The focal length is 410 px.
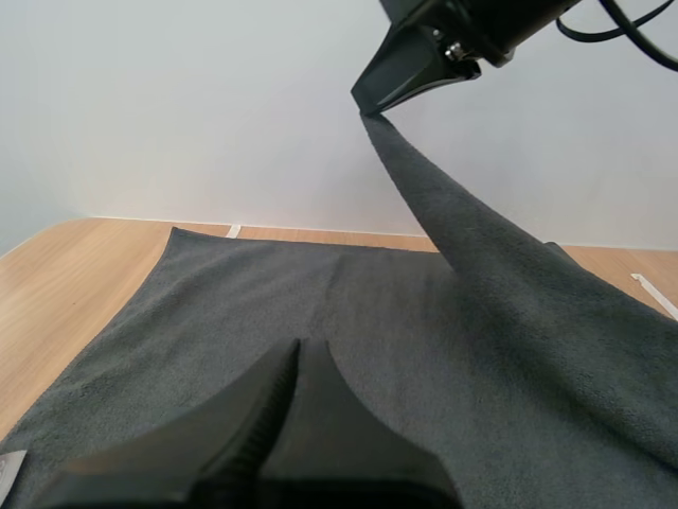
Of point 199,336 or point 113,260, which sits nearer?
point 199,336

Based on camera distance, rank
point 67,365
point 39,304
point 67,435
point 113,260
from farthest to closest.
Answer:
point 113,260 > point 39,304 > point 67,365 > point 67,435

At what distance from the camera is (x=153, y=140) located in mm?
447

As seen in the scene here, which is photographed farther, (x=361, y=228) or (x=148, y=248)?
(x=361, y=228)

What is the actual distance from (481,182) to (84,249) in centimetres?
43.4

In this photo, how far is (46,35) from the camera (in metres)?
0.397

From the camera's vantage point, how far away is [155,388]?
27.6 cm

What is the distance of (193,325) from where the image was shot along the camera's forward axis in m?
0.334

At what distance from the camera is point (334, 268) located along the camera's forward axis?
41.9 cm

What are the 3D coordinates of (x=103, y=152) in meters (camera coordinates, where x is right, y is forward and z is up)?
(-0.271, 0.456, 0.112)

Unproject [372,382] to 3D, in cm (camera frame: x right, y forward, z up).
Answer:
(1.8, 29.0, -9.2)

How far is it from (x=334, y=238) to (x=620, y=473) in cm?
33.3

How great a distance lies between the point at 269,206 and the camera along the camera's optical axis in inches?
19.02

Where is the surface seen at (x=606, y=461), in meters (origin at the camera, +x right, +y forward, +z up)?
(0.157, 0.246, -0.126)

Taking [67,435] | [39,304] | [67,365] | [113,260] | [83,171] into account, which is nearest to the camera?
[67,435]

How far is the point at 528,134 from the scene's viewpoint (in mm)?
428

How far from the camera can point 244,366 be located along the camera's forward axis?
299 mm

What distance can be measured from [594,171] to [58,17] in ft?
1.848

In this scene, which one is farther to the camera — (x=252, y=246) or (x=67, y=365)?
(x=252, y=246)

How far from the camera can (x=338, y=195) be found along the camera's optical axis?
1.550ft

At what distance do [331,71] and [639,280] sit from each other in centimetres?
38.5

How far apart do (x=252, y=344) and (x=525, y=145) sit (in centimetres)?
34.1

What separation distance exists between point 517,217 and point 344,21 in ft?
0.929
